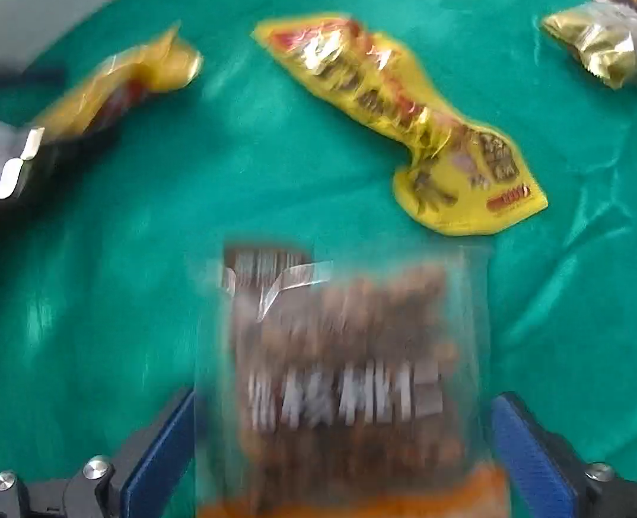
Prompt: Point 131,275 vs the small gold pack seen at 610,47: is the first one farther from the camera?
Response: no

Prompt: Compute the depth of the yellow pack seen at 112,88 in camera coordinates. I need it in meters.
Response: Its depth is about 0.140 meters.

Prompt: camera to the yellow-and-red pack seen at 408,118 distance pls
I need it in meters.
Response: Somewhere near 0.137 meters.

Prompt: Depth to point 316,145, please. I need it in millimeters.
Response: The depth is 147 millimeters.

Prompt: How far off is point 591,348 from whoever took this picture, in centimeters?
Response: I'd say 11.0 centimeters.

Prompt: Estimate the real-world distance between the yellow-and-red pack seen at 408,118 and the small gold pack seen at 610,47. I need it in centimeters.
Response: Just about 18.0 centimeters.

